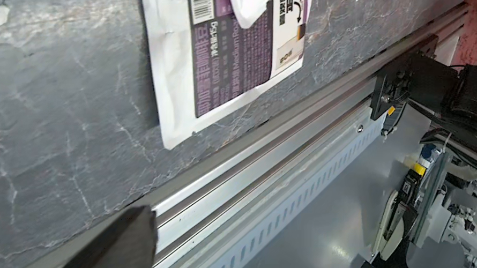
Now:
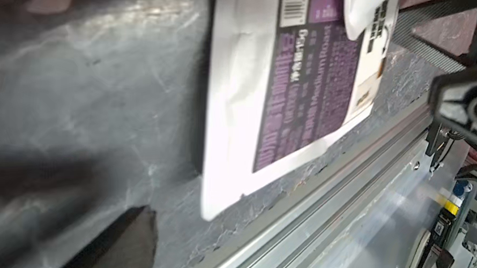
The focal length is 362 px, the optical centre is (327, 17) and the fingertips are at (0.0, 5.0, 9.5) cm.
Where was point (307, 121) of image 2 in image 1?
[233, 80]
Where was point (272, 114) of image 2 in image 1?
[201, 79]
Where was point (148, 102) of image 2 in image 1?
[75, 79]
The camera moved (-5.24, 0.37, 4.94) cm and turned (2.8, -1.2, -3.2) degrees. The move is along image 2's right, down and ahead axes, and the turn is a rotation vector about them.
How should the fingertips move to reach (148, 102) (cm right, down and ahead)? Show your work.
Same point in image 1: (75, 79)
Lens distortion: small
Corrected for the turn = (75, 79) rotated by (-2.8, 1.2, 3.2) degrees = (80, 82)
Parallax in x = 80 - 148 = -68 px
Pixels from centre = 80 - 327 = -247 px
Depth = (focal length × move right - pixels from centre × move ahead) / parallax = (362 × (-5.24) - (-247) × 4.94) / (-68) = (-1896.88 - (-1220.18)) / (-68) = -676.7 / (-68) = 10.0 cm
Right of the camera ≈ -4.9 cm
Down from the camera ≈ 2.2 cm
From the fingertips = (right, down, depth) - fingertips = (-4.9, 2.2, 10.0) - (0.0, 5.0, 9.5) = (-4.9, -2.8, 0.5) cm
Between the fingers? no
